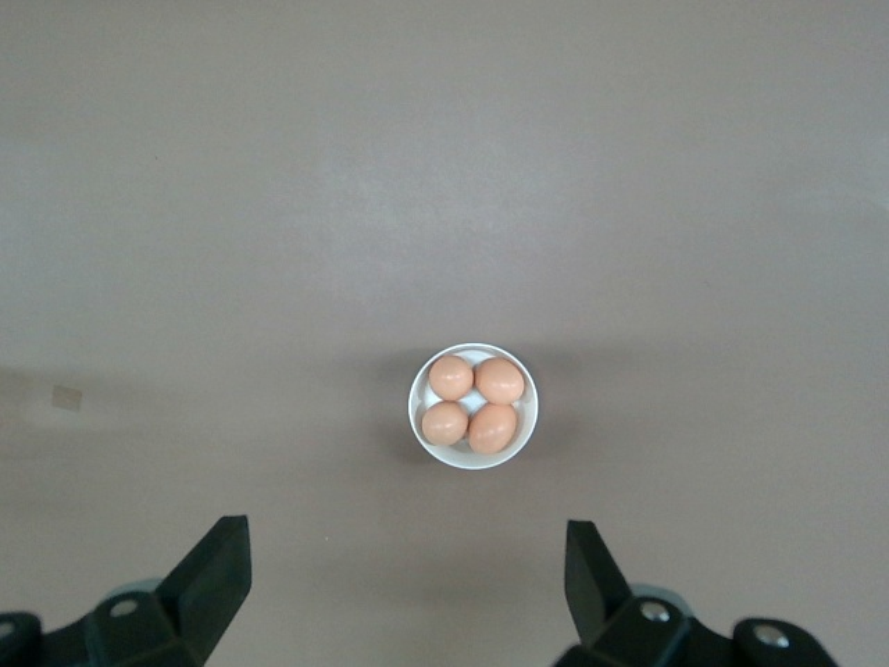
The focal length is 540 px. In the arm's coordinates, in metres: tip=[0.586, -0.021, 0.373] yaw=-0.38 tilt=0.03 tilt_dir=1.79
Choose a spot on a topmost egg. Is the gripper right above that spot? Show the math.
Topmost egg: at (452, 371)
Spot straight below the gripper: (439, 369)
Error right in the image ≈ 0.012 m
Error up in the image ≈ -0.002 m
Image right, in the arm's axes = (cos(yaw), sin(yaw)) = (cos(-0.38), sin(-0.38)) = (0.929, -0.371)
Image up, in the arm's axes = (-sin(yaw), cos(yaw)) = (0.371, 0.929)
Move = error right × image right + error up × image up = 0.012 × (0.929, -0.371) + (-0.002) × (0.371, 0.929) = (0.010, -0.006) m
New position = tip + move = (0.586, -0.021) + (0.010, -0.006) = (0.596, -0.027) m
Distance to move = √(0.010² + (-0.006)²) = 0.012 m
Lined up (within 0.02 m)? 0.012 < 0.02, so yes
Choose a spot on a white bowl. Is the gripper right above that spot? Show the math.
White bowl: at (459, 455)
Spot straight below the gripper: (439, 369)
Error right in the image ≈ 0.018 m
Error up in the image ≈ -0.085 m
Image right, in the arm's axes = (cos(yaw), sin(yaw)) = (cos(-0.38), sin(-0.38)) = (0.929, -0.371)
Image up, in the arm's axes = (-sin(yaw), cos(yaw)) = (0.371, 0.929)
Move = error right × image right + error up × image up = 0.018 × (0.929, -0.371) + (-0.085) × (0.371, 0.929) = (-0.015, -0.086) m
New position = tip + move = (0.586, -0.021) + (-0.015, -0.086) = (0.571, -0.107) m
Distance to move = √((-0.015)² + (-0.086)²) = 0.087 m
Lined up (within 0.02 m)? 0.087 ≥ 0.02, so no
